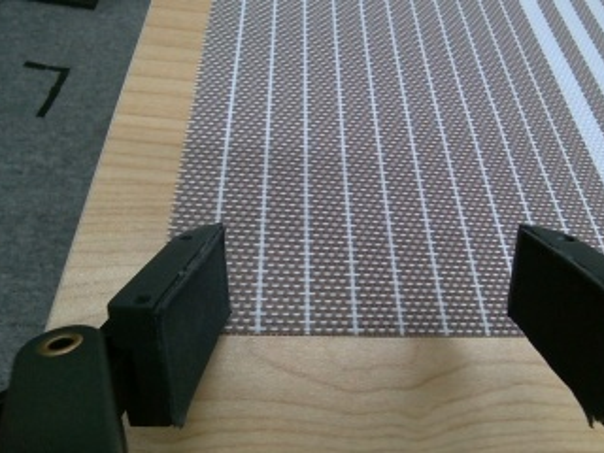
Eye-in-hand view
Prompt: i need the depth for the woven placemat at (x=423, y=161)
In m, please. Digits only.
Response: 0.140

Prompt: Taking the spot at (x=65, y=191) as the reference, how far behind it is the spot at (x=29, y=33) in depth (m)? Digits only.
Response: 0.201

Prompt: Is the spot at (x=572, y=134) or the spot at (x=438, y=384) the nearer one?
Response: spot at (x=438, y=384)

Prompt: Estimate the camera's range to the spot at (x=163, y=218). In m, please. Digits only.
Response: 0.117

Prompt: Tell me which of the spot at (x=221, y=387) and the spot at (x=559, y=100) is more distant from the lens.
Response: spot at (x=559, y=100)

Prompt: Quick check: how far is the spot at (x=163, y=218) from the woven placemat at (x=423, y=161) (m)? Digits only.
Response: 0.086

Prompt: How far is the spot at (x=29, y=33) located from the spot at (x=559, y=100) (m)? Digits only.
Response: 1.230

